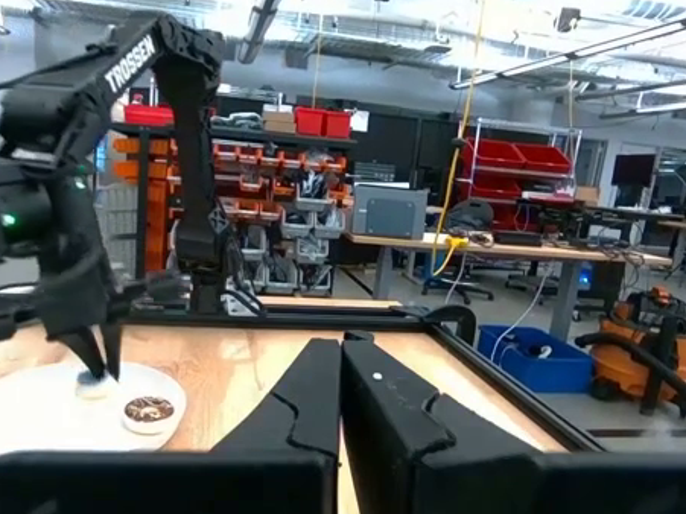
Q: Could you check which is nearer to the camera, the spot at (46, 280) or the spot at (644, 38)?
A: The spot at (46, 280)
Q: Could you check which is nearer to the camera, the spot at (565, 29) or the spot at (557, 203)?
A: The spot at (557, 203)
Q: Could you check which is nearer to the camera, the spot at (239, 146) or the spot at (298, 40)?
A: The spot at (239, 146)
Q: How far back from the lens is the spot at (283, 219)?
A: Roughly 2.4 meters
